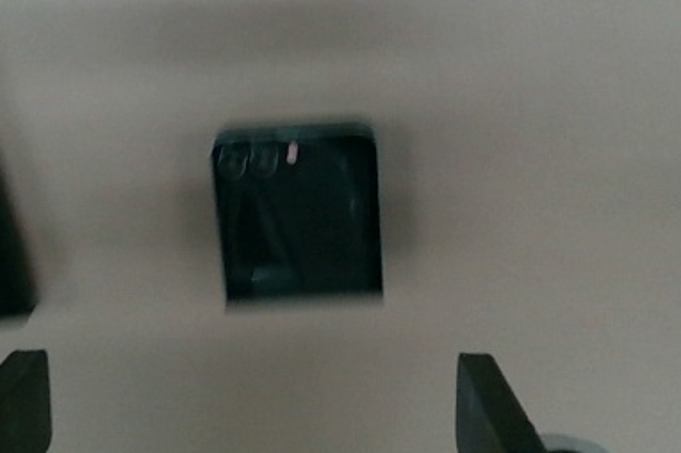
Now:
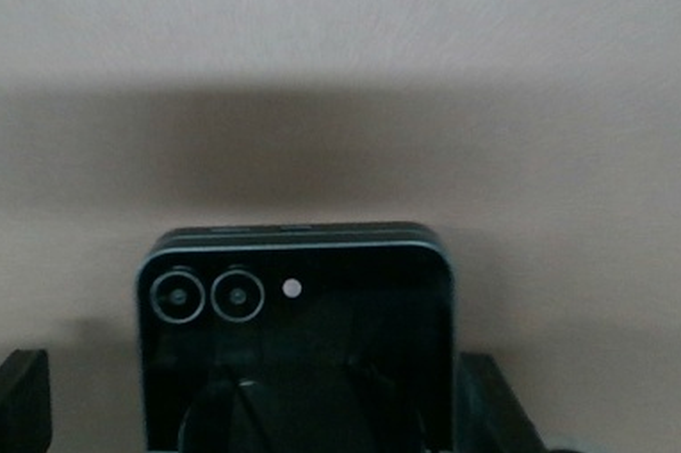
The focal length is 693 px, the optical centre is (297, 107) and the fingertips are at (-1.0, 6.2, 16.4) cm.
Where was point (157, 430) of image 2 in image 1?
[227, 240]
